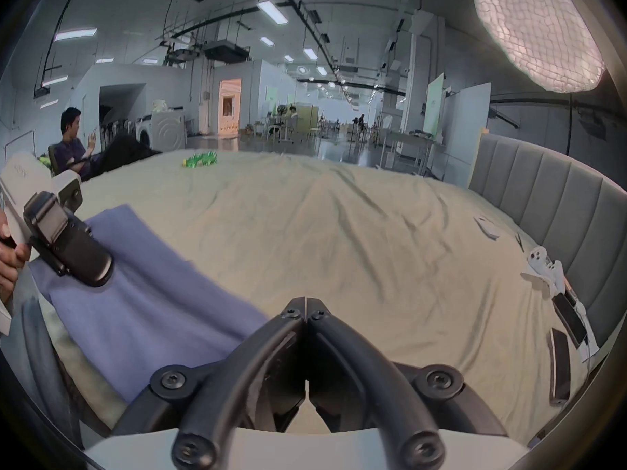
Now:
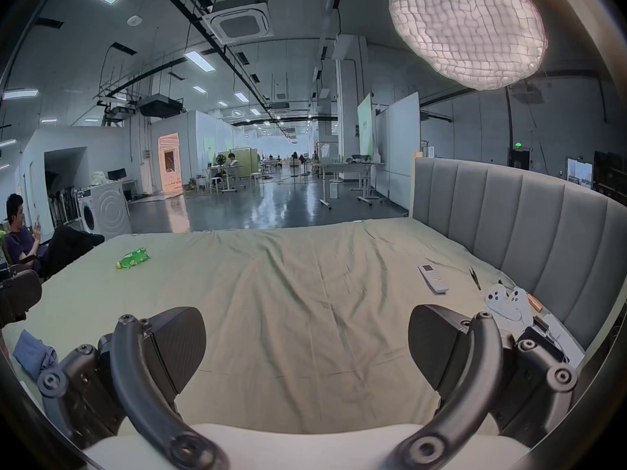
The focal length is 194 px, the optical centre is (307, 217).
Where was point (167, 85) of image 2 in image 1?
[235, 32]
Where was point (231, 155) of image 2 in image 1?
[292, 108]
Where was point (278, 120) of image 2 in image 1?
[343, 83]
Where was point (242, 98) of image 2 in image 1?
[311, 55]
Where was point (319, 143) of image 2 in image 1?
[382, 114]
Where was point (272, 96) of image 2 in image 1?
[341, 58]
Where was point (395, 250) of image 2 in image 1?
[453, 201]
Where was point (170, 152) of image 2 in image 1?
[230, 98]
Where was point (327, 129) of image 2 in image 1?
[392, 102]
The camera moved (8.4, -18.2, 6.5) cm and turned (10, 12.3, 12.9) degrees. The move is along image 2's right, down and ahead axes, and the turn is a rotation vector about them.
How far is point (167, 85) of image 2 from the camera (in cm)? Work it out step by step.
Same point in image 1: (235, 32)
Lens distortion: too large to triangulate
Depth by eye ≈ 456.8 cm
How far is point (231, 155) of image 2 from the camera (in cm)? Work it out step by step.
Same point in image 1: (292, 108)
Lens distortion: too large to triangulate
Depth by eye ≈ 598.8 cm
